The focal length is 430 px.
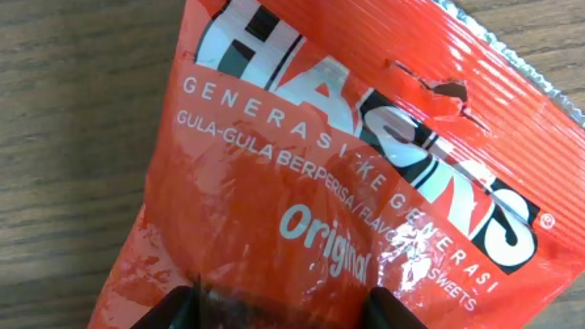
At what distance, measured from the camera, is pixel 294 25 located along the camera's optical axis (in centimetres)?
9.6

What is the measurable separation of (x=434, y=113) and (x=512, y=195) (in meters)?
0.028

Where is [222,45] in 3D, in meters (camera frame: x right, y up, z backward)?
(-0.015, 0.025, -0.090)

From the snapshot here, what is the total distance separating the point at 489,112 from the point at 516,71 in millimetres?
15

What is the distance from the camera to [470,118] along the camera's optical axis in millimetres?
104

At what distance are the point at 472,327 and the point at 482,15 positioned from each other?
79 mm

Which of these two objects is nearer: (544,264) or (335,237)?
(335,237)

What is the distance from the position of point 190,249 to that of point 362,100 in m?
0.049

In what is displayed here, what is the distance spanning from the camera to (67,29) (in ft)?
0.351

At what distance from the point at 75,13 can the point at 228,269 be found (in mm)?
78

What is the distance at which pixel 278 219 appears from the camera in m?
0.081

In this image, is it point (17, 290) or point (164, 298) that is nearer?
point (164, 298)

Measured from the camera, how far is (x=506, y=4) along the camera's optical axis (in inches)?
4.46

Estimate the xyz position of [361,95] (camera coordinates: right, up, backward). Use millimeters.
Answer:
(15, 16, -97)

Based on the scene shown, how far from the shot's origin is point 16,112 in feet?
0.355

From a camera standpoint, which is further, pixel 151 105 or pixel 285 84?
pixel 151 105

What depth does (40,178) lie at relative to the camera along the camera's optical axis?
0.362ft

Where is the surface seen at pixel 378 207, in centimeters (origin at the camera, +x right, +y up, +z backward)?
(1.8, -0.9, -9.1)

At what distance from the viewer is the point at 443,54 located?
0.338 ft

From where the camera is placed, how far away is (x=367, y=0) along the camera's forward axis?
0.323ft

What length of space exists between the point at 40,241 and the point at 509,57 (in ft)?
0.441
